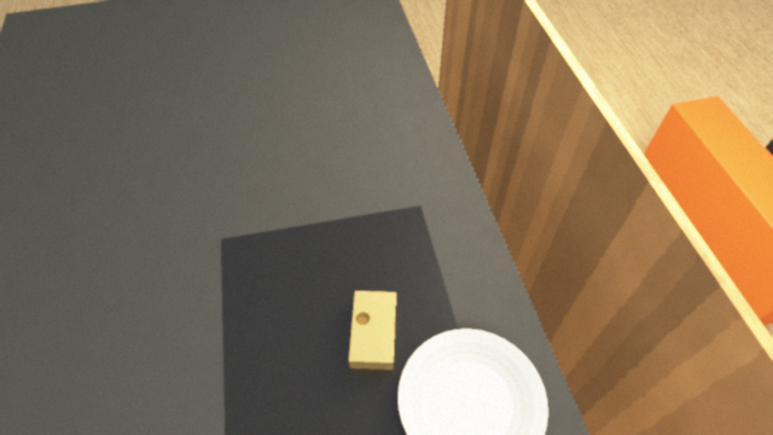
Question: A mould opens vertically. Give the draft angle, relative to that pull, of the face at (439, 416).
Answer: Approx. 89°

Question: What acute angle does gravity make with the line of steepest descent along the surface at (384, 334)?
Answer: Approx. 90°

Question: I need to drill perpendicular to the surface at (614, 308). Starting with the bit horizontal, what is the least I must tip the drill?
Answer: Approx. 0°

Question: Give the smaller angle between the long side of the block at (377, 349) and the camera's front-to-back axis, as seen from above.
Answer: Approx. 3°

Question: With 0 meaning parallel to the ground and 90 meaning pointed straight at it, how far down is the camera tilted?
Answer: Approx. 54°

